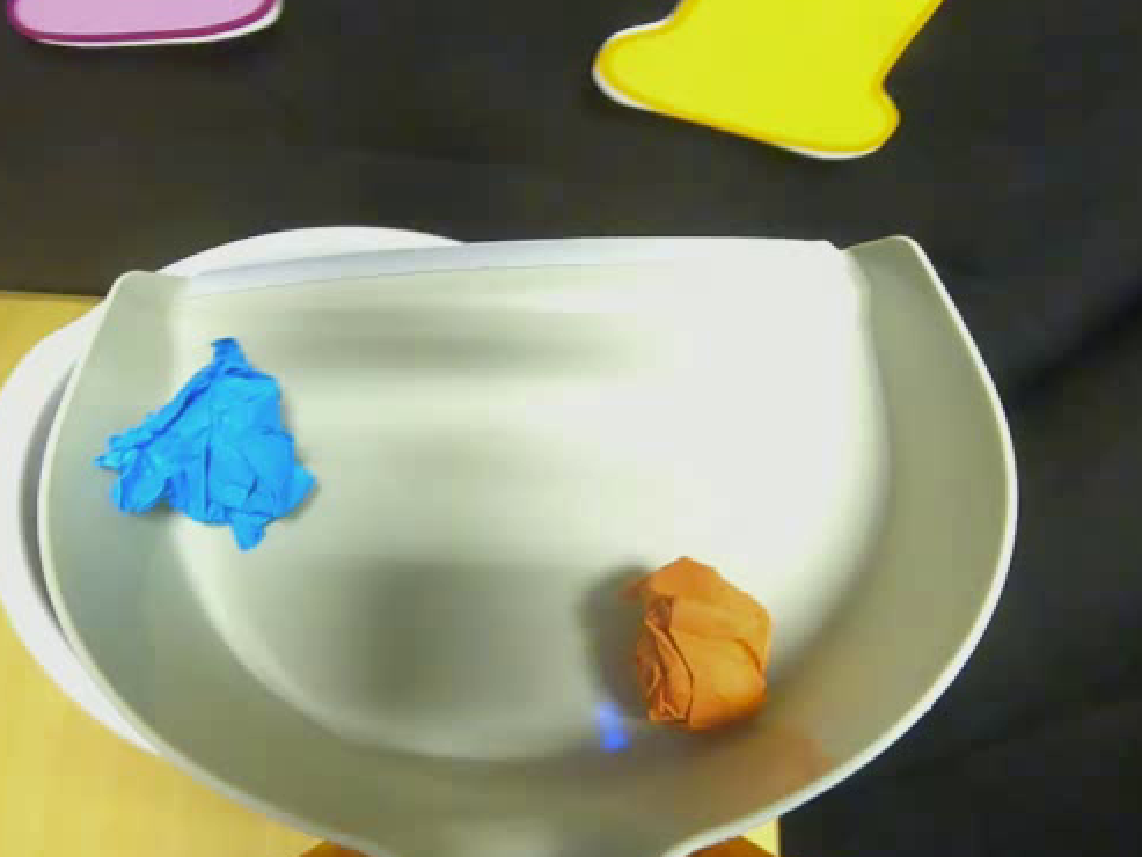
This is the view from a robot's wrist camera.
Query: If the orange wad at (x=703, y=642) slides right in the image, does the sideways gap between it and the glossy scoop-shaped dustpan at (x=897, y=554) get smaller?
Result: Yes
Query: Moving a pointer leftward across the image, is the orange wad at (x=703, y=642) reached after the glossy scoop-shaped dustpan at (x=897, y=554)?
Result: Yes
